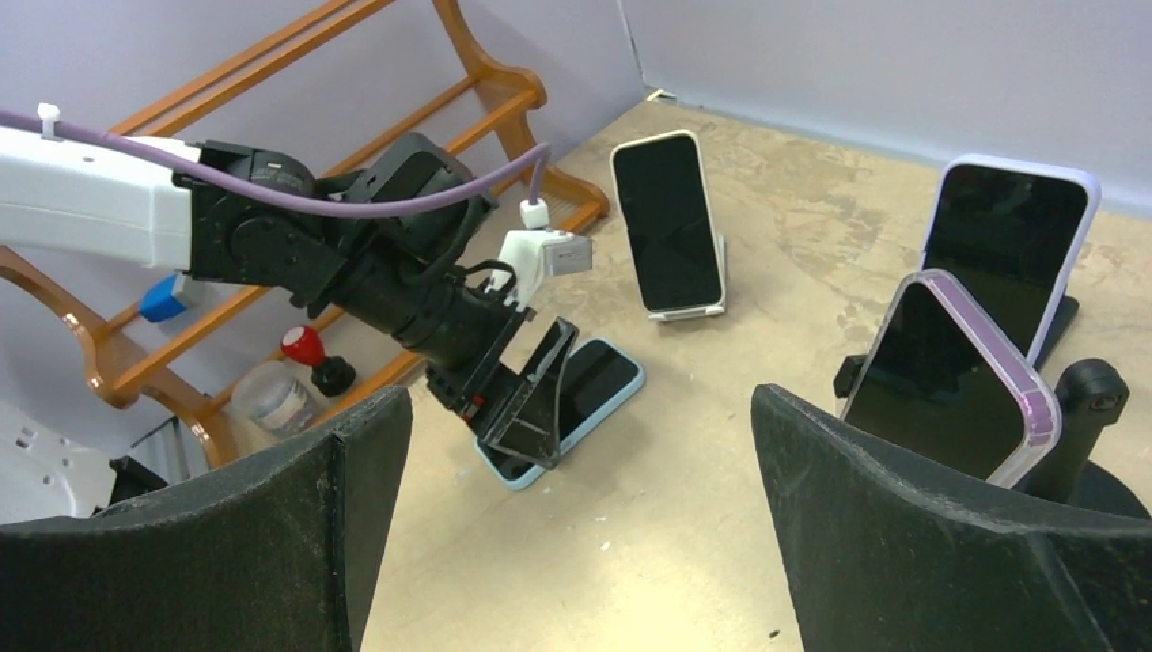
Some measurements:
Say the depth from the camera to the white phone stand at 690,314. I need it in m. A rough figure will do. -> It's roughly 0.52m from the lens.
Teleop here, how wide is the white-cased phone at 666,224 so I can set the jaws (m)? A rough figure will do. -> That'd be about 0.07m.
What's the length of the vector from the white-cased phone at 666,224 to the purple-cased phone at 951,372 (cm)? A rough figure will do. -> I get 31cm.
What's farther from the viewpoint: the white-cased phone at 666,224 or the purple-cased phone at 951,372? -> That would be the white-cased phone.
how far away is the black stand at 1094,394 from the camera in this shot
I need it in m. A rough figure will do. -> Its depth is about 0.23m.
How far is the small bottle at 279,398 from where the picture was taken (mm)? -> The small bottle at 279,398 sits about 568mm away.
